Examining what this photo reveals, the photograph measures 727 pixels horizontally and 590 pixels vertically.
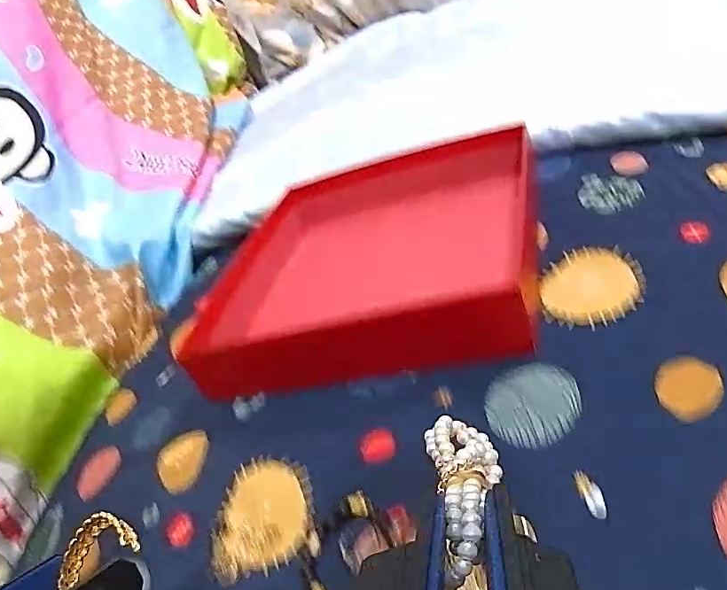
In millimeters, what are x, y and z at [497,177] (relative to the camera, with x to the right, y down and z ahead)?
(117, -108, 478)

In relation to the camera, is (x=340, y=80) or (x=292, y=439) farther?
(x=340, y=80)

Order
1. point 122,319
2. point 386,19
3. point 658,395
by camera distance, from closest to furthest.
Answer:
1. point 658,395
2. point 122,319
3. point 386,19

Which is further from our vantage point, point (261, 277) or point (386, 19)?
point (386, 19)

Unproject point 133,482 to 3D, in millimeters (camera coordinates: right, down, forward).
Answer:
(-175, 130, 365)

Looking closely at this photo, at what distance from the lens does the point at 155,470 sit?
0.36 metres

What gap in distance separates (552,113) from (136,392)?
45.9cm

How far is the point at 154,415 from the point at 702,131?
0.53 meters

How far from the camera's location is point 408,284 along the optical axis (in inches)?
15.91

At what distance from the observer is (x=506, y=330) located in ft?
0.94

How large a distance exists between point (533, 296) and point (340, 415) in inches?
5.29

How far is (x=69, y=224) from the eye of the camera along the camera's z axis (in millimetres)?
619

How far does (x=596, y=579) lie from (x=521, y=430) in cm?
9.0

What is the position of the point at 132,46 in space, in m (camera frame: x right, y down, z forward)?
(-0.408, -0.429, 0.814)

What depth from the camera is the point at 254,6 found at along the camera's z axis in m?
1.19

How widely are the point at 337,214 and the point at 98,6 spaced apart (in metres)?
0.67

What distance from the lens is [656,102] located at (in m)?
0.43

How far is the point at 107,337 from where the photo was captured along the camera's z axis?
521mm

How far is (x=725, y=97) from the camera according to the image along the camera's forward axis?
40.0cm

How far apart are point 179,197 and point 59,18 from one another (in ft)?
1.40

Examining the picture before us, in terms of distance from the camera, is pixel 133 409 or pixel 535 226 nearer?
pixel 535 226

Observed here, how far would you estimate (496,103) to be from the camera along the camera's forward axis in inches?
21.69

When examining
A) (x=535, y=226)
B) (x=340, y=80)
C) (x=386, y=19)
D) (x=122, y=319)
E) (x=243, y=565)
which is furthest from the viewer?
(x=386, y=19)
